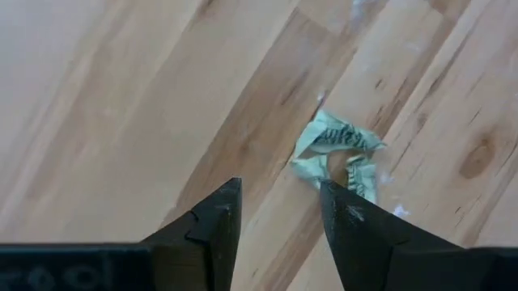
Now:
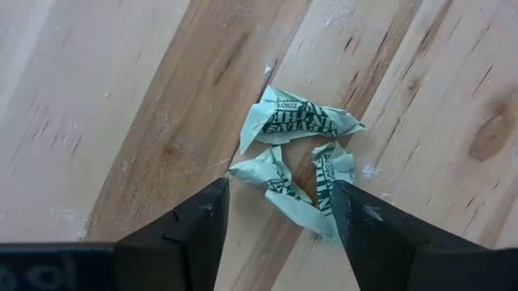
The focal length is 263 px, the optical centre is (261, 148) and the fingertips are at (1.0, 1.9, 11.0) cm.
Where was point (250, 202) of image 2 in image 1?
[298, 192]
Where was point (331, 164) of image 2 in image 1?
[359, 170]
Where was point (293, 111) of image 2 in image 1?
[338, 130]
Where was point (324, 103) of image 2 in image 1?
[358, 125]
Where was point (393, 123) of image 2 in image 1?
[405, 144]
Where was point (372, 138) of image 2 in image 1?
[390, 154]
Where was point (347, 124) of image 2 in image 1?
[374, 143]
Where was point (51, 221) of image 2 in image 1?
[151, 196]
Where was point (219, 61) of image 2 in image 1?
[286, 88]
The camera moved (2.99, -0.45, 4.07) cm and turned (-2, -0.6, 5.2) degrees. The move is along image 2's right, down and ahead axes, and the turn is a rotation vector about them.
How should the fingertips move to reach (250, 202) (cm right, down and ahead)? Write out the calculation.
In image 1: (298, 192)
Lens distortion: small
Without the rotation = (298, 192) rotated by (2, 0.6, -5.2) degrees = (304, 179)
Disparity in x = 304 - 250 = 54 px
Pixels from centre = 304 - 261 = 43 px
Depth = (focal length * move right - pixels from centre * move ahead) / disparity = (263 * 2.99 - 43 * 4.07) / 54 = (786.37 - 175.01) / 54 = 611.36 / 54 = 11.3 cm
Right of the camera = (x - centre x) * depth / focal length = (250 - 261) * 11.3 / 263 = -0.5 cm
Down from the camera = (y - centre y) * depth / focal length = (202 - 148) * 11.3 / 263 = 2.3 cm
Offset = (right, down, depth) - fingertips = (-0.5, 2.3, 11.3) - (1.0, 1.9, 11.0) = (-1.5, 0.4, 0.3) cm
Between the fingers? yes
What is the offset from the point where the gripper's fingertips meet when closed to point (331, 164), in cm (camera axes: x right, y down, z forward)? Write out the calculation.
In image 1: (359, 170)
Lens distortion: small
Without the rotation = (359, 170) rotated by (2, 0.6, -5.2) degrees = (363, 152)
Disparity in x = 363 - 331 = 32 px
Pixels from centre = 363 - 261 = 102 px
Depth = (focal length * move right - pixels from centre * move ahead) / disparity = (263 * 2.99 - 102 * 4.07) / 32 = (786.37 - 415.14) / 32 = 371.23 / 32 = 11.6 cm
Right of the camera = (x - centre x) * depth / focal length = (331 - 261) * 11.6 / 263 = 3.1 cm
Down from the camera = (y - centre y) * depth / focal length = (164 - 148) * 11.6 / 263 = 0.7 cm
Offset = (right, down, depth) - fingertips = (3.1, 0.7, 11.6) - (1.0, 1.9, 11.0) = (2.1, -1.2, 0.6) cm
Between the fingers? maybe
